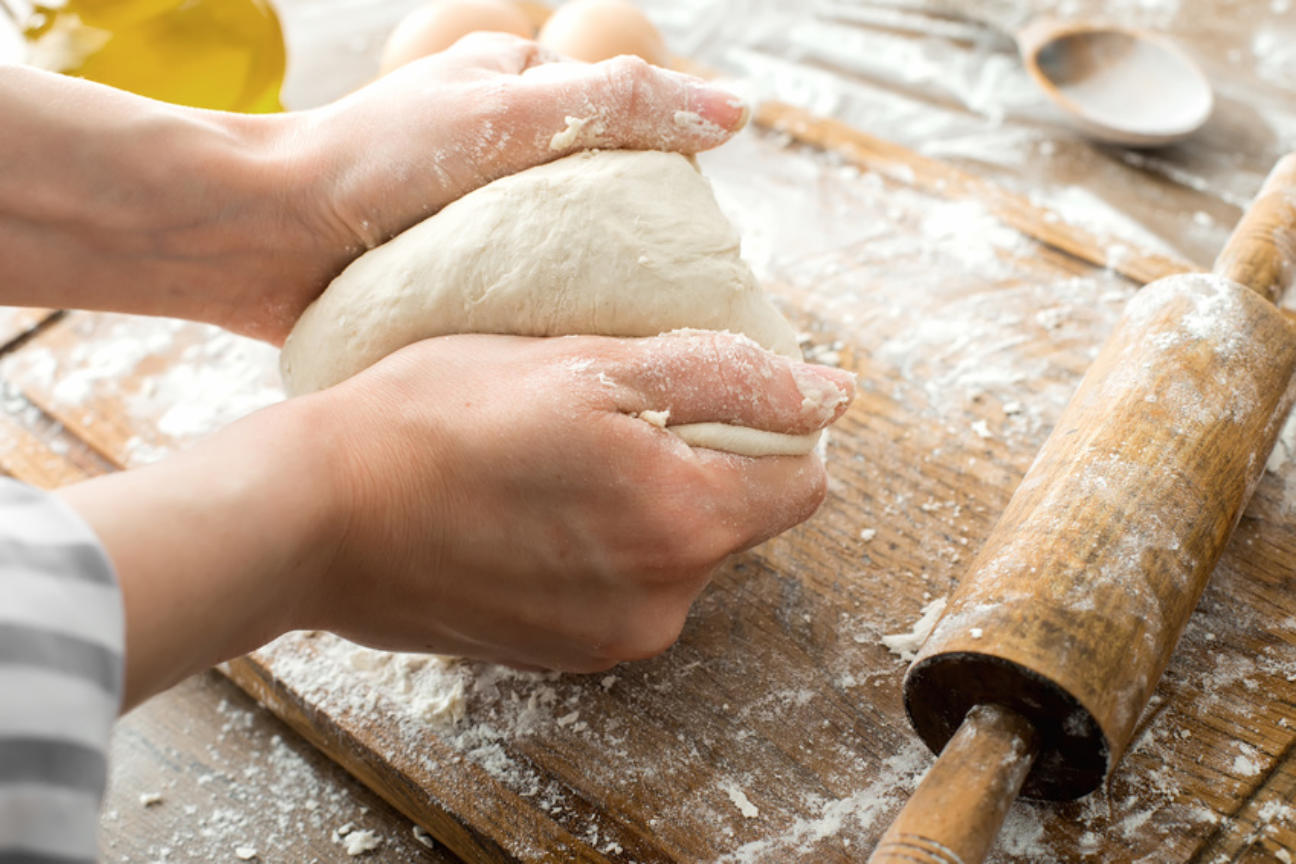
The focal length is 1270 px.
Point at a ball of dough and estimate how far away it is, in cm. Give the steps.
Location: (551, 270)
Edge pixels: (309, 307), (735, 252)
Size in pixels = sqrt((735 - 309)**2 + (307 - 252)**2) = 430 px
Physical size ~ 13.5 cm
Distance = focal length * physical size / size in pixels = 1270 * 13.5 / 430 = 39.9 cm
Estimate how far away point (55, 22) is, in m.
0.55
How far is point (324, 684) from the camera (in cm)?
42.5
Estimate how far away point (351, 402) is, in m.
0.37
